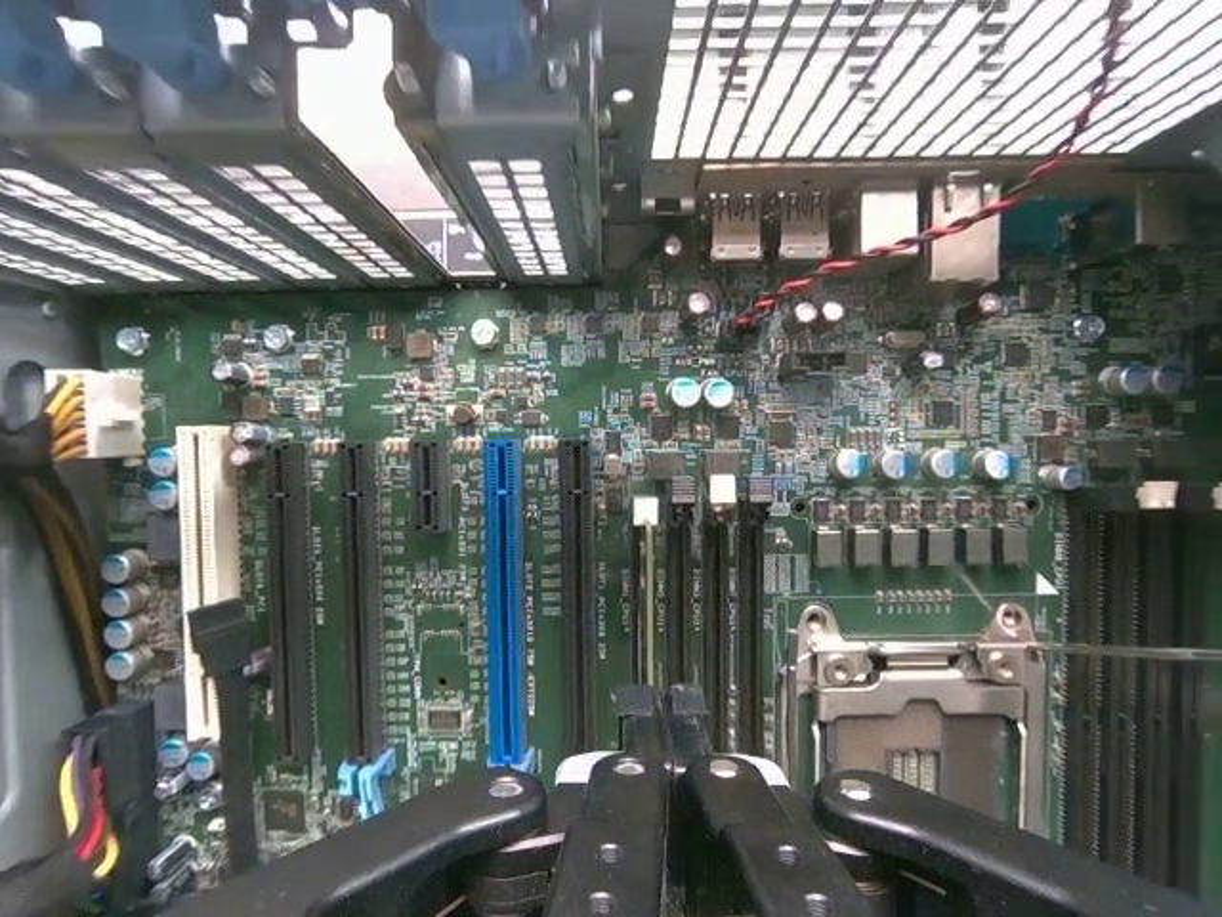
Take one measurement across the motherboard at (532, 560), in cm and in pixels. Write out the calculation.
True size ≈ 27.2 cm
Edge pixels: (108, 579), (1069, 536)
Size in pixels = √((1069 − 108)² + (579 − 536)²) = 962 px
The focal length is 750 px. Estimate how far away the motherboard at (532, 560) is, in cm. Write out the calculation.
Distance = focal length × true size ÷ size in pixels = 750 × 27.2 ÷ 962 = 21.2 cm
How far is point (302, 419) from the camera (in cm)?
21.3
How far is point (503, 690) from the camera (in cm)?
20.9
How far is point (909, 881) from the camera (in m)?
0.09
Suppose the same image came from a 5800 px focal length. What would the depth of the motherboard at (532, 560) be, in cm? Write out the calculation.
Distance = focal length × true size ÷ size in pixels = 5800 × 27.2 ÷ 962 = 164.0 cm
